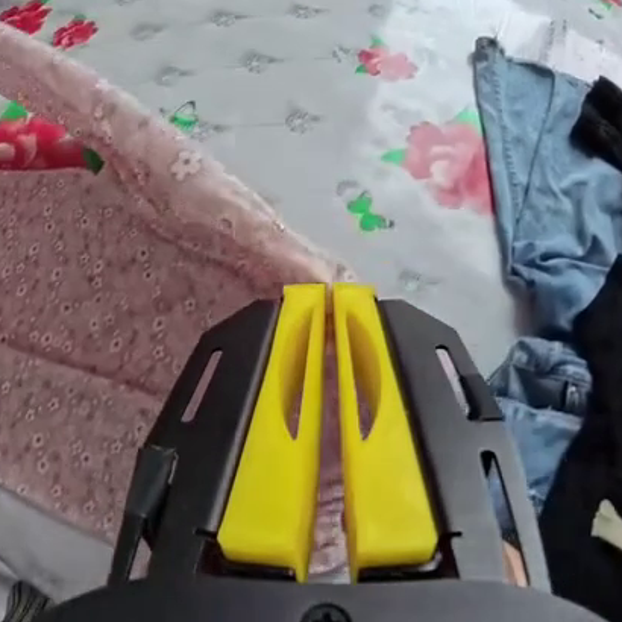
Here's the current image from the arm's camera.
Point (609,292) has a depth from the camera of 35 cm.
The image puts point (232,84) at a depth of 45 cm.
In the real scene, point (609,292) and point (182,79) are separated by 52 cm, point to point.
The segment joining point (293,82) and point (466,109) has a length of 21 cm.
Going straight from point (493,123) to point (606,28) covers 48 cm.
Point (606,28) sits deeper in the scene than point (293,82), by 13 cm.
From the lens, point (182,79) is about 45 cm away.
